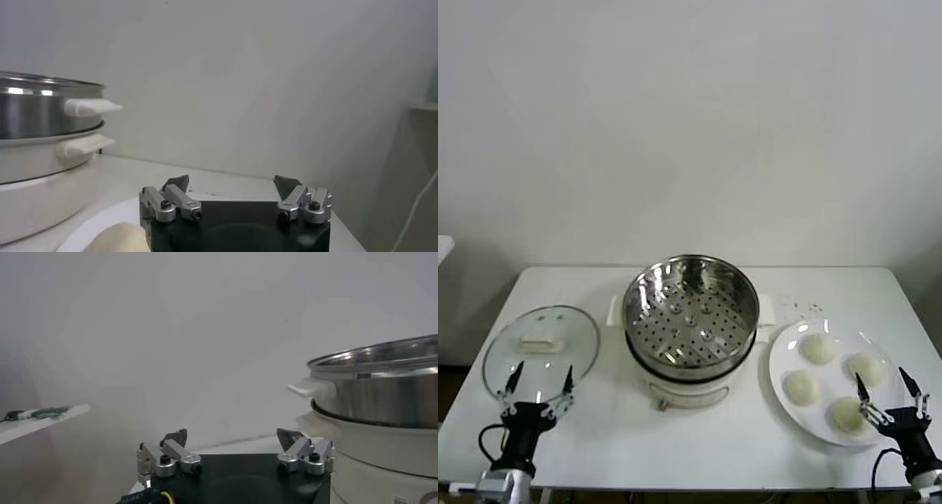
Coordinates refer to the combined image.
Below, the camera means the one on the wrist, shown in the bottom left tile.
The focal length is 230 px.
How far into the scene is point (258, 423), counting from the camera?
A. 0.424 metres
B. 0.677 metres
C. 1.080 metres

B

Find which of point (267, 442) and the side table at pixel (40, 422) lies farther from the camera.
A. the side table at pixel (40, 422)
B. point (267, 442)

B

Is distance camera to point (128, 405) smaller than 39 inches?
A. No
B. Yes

B

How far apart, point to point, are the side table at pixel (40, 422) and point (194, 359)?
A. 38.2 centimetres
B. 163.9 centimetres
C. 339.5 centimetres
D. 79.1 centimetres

A

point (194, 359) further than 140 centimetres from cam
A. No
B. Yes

A

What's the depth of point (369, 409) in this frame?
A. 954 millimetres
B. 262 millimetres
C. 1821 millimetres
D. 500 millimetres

B

